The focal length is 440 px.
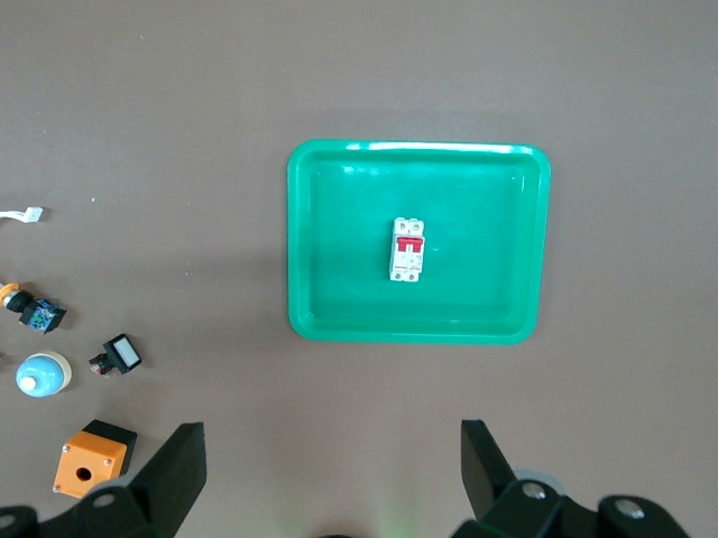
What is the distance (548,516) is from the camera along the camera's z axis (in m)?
0.095

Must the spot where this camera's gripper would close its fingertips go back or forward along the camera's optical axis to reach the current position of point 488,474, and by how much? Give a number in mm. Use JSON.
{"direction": "back", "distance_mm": 49}

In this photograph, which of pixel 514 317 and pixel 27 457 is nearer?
pixel 514 317

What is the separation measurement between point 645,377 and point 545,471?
19.9 centimetres

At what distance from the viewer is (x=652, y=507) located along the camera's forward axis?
0.095m

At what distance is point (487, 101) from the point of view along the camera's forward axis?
1.795 feet

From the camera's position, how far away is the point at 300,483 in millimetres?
657

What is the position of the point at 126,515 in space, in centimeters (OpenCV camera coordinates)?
(-5.4, 5.6, 9.8)

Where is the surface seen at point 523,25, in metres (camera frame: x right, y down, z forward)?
(0.199, -0.302, 0.529)

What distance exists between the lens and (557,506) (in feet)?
0.325

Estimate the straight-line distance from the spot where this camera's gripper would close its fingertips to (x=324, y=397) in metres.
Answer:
0.483

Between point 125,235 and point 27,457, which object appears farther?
point 27,457

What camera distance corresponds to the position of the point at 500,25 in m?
0.530

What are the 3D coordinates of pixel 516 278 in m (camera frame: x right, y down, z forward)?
(0.209, 0.010, 0.584)

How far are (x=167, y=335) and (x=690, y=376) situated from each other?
746mm

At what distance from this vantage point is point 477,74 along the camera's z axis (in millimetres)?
541

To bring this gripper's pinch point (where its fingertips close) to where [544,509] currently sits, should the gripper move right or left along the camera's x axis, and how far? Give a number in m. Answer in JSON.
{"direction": "right", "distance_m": 0.052}

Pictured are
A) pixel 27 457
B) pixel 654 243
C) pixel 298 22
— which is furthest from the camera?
pixel 27 457

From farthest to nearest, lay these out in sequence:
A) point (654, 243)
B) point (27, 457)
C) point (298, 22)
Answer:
point (27, 457) > point (654, 243) > point (298, 22)

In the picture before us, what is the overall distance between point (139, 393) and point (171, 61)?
465 millimetres

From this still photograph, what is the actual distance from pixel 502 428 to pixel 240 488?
1.329ft

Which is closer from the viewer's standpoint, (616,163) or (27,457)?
(616,163)

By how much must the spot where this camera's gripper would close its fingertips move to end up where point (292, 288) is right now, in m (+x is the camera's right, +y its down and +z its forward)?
(-0.082, -0.036, 0.415)

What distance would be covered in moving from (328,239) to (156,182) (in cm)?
24.1

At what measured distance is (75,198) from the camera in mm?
583

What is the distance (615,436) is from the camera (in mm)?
630

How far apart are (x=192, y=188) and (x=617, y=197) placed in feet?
1.843
